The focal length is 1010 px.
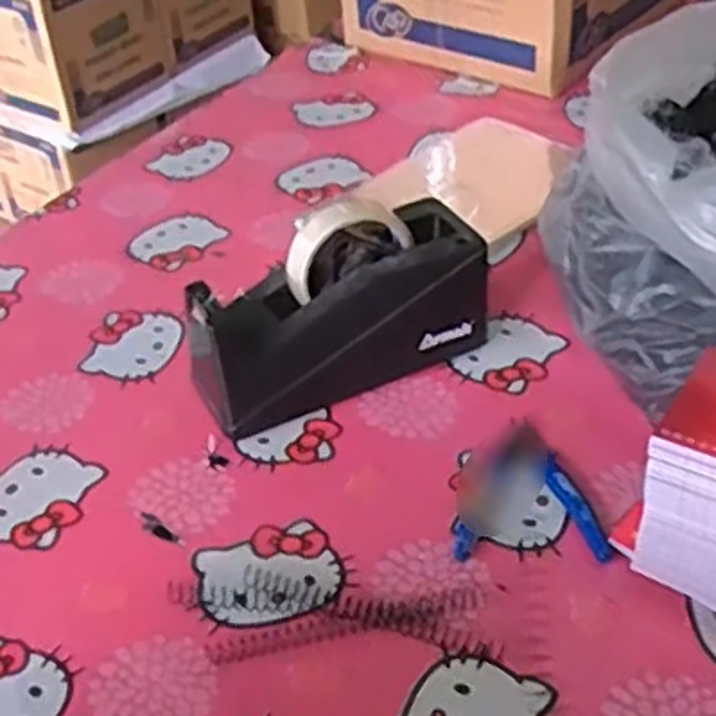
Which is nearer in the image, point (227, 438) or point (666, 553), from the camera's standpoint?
point (666, 553)

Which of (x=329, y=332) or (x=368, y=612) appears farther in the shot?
(x=329, y=332)

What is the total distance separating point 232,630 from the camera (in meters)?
0.558

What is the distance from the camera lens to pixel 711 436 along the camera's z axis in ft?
1.616

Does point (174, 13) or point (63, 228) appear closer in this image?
point (63, 228)

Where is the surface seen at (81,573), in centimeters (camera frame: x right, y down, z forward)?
(-16.5, 12.9, 60.2)

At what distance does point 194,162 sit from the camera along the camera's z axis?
1010 millimetres

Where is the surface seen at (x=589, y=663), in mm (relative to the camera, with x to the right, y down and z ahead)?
(122, 161, 524)

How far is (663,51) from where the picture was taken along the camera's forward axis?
0.661m

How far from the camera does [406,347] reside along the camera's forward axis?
0.699 metres

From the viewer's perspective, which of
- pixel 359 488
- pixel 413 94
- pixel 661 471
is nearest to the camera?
pixel 661 471

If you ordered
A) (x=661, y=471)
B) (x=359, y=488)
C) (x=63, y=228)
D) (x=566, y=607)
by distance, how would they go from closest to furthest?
1. (x=661, y=471)
2. (x=566, y=607)
3. (x=359, y=488)
4. (x=63, y=228)

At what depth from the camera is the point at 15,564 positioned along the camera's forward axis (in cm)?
61.2

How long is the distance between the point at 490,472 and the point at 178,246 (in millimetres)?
398

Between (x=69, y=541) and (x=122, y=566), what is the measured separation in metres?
0.048

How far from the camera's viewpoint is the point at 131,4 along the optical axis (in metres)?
2.324

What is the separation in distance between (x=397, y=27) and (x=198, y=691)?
841mm

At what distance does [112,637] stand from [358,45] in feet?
2.812

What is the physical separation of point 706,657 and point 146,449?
376 mm

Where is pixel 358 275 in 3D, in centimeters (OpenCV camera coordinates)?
(0.0, -5.4, 66.6)

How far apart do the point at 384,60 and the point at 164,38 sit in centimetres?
139.9

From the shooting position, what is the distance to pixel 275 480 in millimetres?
651

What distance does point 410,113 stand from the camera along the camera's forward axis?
106.4cm
